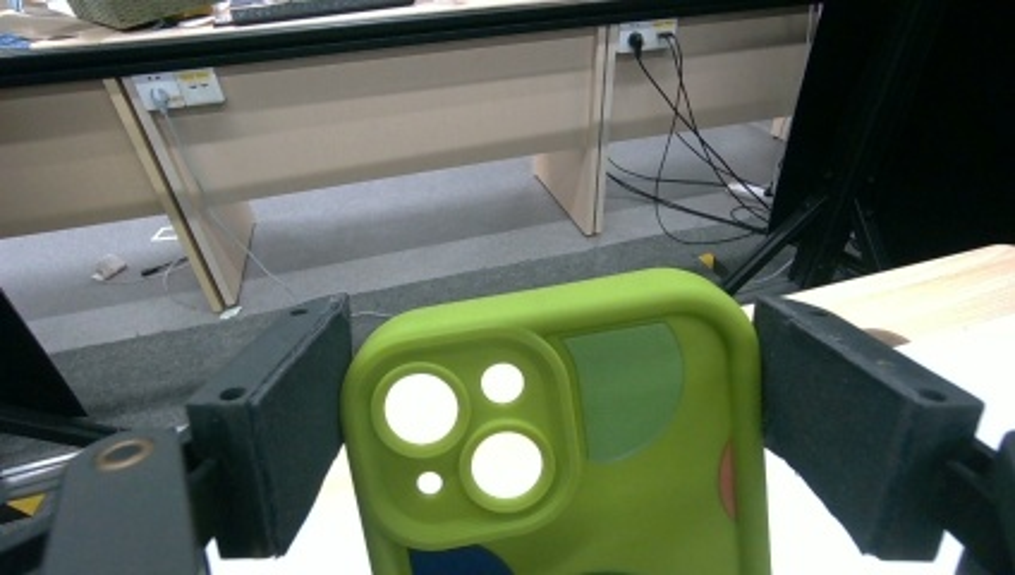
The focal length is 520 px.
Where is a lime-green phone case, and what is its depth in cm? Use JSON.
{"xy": [551, 406], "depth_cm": 8.9}
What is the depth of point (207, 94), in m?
1.206
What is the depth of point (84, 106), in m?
1.150
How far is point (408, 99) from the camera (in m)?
1.391
